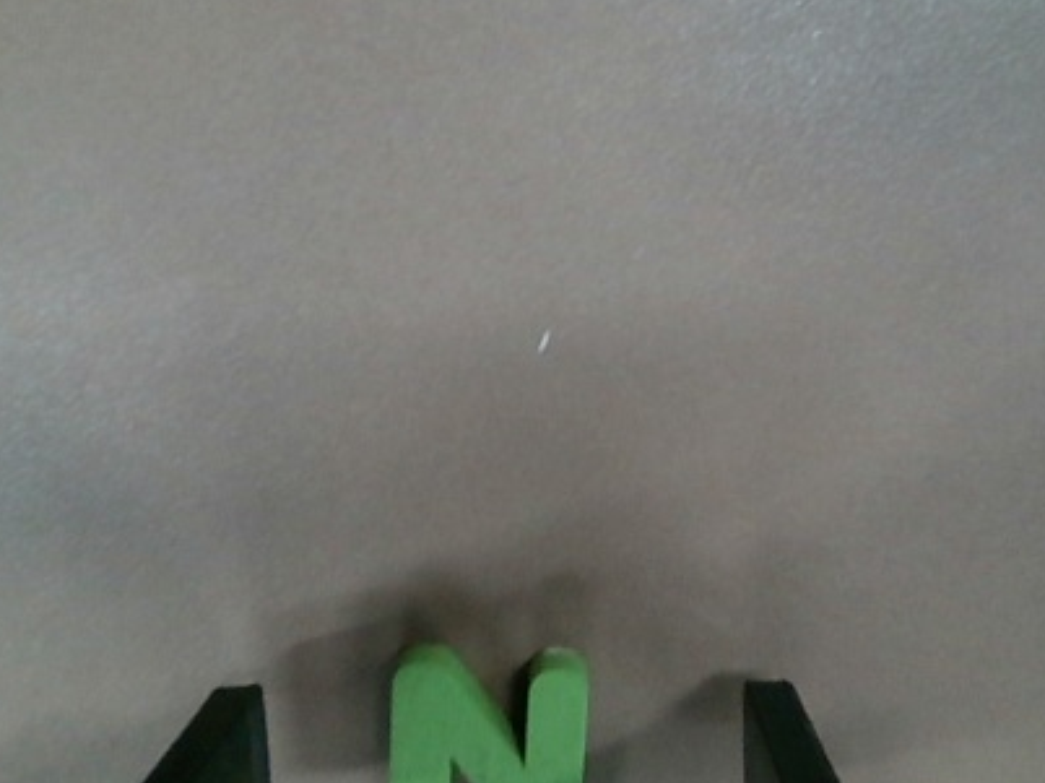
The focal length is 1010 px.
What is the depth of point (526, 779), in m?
0.150
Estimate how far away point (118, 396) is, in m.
0.152
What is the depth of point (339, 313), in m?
0.150
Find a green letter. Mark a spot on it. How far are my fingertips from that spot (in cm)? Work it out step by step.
Where the fingertips would meet: pixel (504, 716), depth ≈ 16.4 cm
Green letter: pixel (445, 721), depth ≈ 15.0 cm
Ahead = object depth - fingertip depth = 15.0 - 16.4 = -1.4 cm
Right of the fingertips ≈ -0.8 cm
Down from the fingertips ≈ -0.4 cm
Straight-line distance = √(ahead² + right² + down²) = √((-1.4)² + (-0.8)² + (-0.4)²) = 1.7 cm
